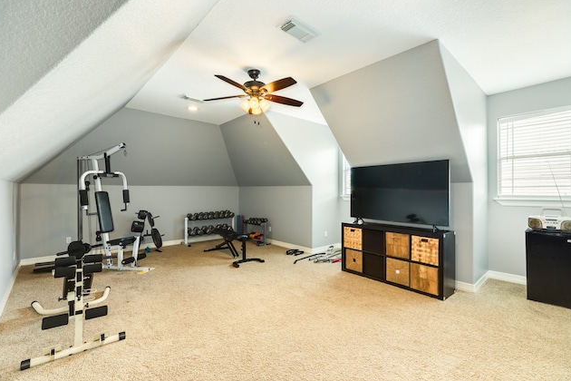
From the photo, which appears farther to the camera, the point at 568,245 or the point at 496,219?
the point at 496,219

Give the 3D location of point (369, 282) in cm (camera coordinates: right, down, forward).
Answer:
(126, 138, 397)

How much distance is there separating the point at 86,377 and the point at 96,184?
3728mm

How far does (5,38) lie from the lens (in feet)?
3.48

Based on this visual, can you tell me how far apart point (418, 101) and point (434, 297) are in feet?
8.08

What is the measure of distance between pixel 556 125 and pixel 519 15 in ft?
7.45

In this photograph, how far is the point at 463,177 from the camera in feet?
11.9

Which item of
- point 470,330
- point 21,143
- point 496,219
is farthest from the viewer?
point 496,219

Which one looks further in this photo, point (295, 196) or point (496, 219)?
point (295, 196)

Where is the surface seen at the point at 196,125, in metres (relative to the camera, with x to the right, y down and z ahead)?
(-1.93, -1.40, 5.70)

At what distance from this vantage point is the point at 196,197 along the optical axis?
283 inches

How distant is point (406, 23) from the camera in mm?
2340

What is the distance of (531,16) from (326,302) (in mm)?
3412

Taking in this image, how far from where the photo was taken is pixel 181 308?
121 inches

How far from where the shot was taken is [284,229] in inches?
253

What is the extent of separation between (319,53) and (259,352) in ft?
9.83

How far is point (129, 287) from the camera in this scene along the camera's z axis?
12.4ft

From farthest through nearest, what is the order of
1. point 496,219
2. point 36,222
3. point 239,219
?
point 239,219
point 36,222
point 496,219

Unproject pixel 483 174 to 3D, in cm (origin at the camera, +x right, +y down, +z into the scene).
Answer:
(297, -24, 397)

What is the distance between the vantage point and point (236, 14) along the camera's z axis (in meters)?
2.23

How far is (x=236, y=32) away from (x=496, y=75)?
10.9 ft

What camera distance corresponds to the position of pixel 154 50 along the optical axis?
2176 millimetres

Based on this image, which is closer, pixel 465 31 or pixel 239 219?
pixel 465 31
